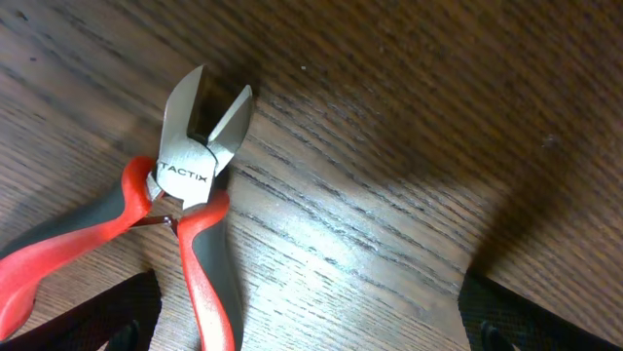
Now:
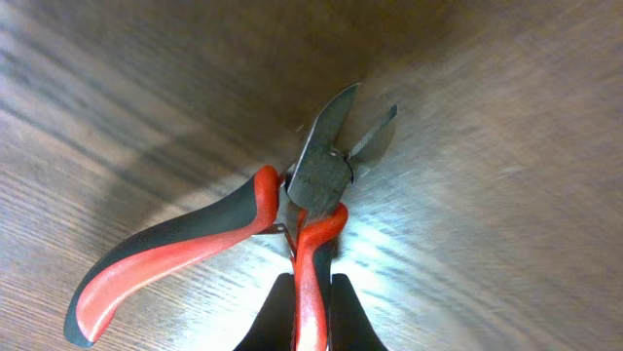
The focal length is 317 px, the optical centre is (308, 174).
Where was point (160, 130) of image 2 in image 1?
[125, 61]
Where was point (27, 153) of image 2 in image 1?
out of view
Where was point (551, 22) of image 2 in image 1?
out of view
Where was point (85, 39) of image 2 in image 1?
out of view
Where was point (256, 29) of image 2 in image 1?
out of view
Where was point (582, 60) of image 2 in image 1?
out of view
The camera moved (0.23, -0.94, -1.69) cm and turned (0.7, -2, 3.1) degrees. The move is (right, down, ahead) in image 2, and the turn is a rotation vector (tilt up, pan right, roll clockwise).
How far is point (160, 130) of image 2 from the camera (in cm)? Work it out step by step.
Same point in image 1: (125, 61)
Lens distortion: small
With the camera's turn undone = (125, 61) rotated by (-0.7, 2, -3.1) degrees = (135, 77)
Parallax in y = 77 − 130 = -53 px
Pixels from centre = 77 − 174 = -97 px
Depth = (focal length × move down − pixels from centre × move ahead) ÷ parallax = (317 × (-0.94) − (-97) × (-1.69)) ÷ (-53) = (-297.98 − 163.93) ÷ (-53) = -461.91 ÷ (-53) = 8.7 cm
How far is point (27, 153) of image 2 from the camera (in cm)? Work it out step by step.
Same point in image 1: out of view, so can't triangulate
Estimated depth ≈ 9.1 cm
